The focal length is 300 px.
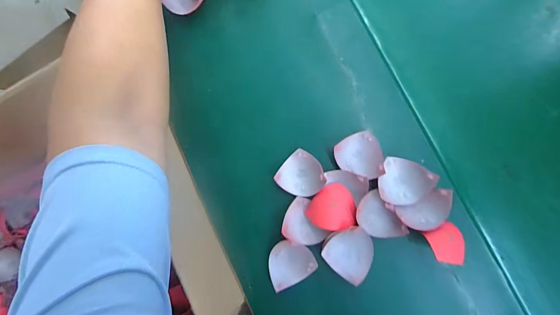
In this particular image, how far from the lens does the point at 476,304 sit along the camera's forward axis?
1.174 feet

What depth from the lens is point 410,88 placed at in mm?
789

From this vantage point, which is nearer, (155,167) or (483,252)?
(155,167)

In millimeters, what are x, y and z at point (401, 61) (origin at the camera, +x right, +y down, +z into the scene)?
(320, -254, 781)

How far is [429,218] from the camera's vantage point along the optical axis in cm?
34.0

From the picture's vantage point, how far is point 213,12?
41.9cm

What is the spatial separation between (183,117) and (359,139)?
24.0 cm

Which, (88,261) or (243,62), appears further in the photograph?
(243,62)

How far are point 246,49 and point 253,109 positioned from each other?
0.286 ft

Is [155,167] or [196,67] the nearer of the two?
[155,167]

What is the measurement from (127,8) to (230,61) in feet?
0.56

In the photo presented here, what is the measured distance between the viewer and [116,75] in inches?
9.29

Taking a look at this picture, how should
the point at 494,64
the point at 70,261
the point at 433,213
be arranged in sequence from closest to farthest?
the point at 70,261
the point at 433,213
the point at 494,64

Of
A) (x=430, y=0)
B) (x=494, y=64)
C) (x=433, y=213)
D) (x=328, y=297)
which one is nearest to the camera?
(x=433, y=213)

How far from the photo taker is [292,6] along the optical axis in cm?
41.2

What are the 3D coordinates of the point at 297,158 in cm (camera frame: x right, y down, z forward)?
(2.2, 0.1, 38.4)

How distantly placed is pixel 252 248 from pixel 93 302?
243 mm

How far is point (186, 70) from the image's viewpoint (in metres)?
0.41

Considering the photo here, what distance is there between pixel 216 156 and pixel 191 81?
4.36 inches

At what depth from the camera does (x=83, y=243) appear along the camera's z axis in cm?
18.9

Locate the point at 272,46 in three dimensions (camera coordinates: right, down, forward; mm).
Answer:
(-10, -156, 415)

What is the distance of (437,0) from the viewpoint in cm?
67.0

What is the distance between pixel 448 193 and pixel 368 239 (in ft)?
0.34
